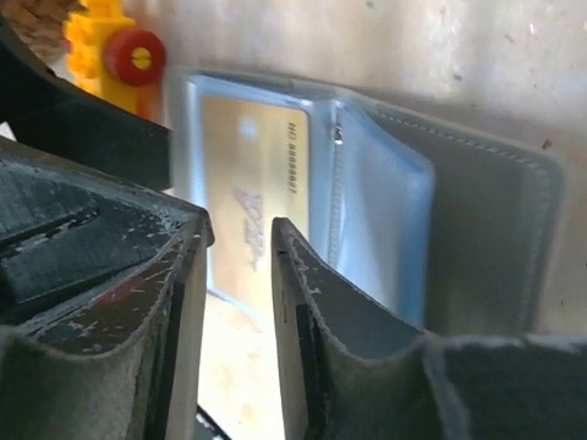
Question: In the real world, how wide is the red wheel at x=132, y=50 (centimetres)? Tell me briefly.
Answer: Just about 3 cm.

Question: From the camera's point of view, which is nearer: the red wheel at x=132, y=50 or the gold credit card at x=254, y=132? Tell me briefly.
Answer: The gold credit card is the nearer one.

